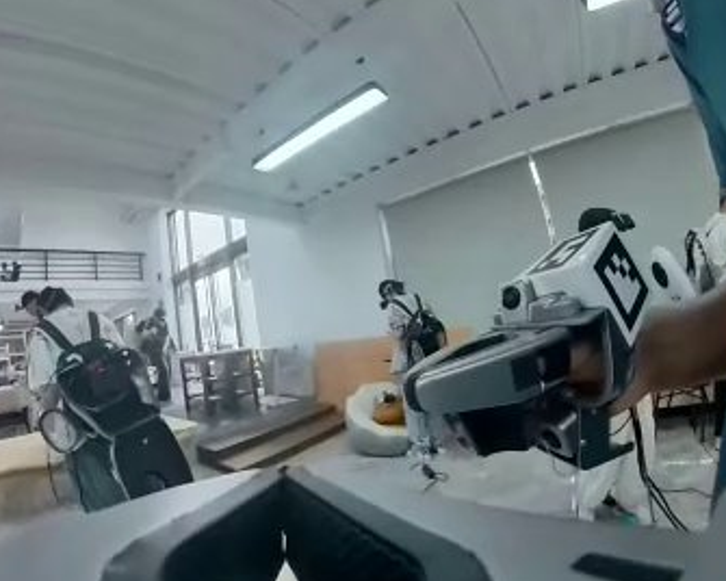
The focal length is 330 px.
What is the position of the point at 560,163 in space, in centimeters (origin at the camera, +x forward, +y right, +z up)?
(294.3, 188.0, 116.9)

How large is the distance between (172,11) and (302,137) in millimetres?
1143

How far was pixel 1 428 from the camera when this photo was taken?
1.786 metres

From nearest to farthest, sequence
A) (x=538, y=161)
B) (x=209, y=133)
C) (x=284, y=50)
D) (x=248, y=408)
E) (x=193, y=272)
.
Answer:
(x=284, y=50) < (x=209, y=133) < (x=538, y=161) < (x=248, y=408) < (x=193, y=272)

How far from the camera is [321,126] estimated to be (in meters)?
2.098

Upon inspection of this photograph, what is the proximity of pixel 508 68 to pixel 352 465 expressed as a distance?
336.0 centimetres

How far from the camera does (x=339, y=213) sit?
408.5cm

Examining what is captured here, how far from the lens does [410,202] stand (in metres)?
3.734

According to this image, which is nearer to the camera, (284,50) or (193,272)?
(284,50)

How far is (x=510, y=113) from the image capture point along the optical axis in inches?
117.97

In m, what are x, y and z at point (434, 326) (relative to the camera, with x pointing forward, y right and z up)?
(2.607, 0.559, -0.274)

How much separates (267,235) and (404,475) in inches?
147.02

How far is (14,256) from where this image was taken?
3819 millimetres

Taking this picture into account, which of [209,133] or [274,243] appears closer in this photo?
[209,133]

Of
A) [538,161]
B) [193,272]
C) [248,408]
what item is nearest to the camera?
[538,161]

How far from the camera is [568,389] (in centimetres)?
21.5

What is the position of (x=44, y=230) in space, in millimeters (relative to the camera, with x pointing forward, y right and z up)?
(4249, -5787, 1238)

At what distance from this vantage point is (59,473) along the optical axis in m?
0.932

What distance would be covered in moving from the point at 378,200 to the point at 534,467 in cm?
299.2

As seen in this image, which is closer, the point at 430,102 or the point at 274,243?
the point at 430,102

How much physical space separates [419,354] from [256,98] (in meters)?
2.250

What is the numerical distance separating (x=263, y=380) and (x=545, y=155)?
427.8 centimetres

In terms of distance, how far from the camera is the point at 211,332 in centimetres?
530.3
